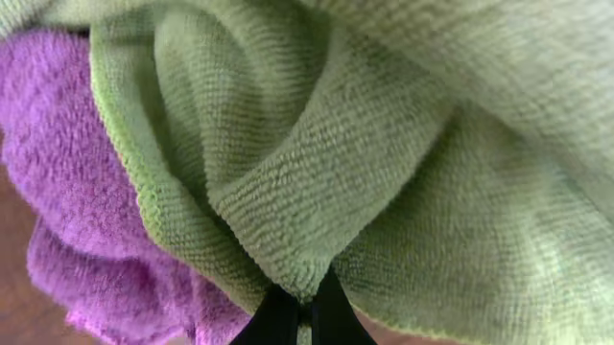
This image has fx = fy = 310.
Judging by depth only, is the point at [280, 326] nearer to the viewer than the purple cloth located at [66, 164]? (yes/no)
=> yes
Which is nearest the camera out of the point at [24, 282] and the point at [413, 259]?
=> the point at [413, 259]
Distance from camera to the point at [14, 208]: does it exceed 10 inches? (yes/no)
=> no
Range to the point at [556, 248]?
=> 3.7 inches
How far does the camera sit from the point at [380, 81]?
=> 3.0 inches
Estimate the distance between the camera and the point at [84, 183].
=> 4.1 inches
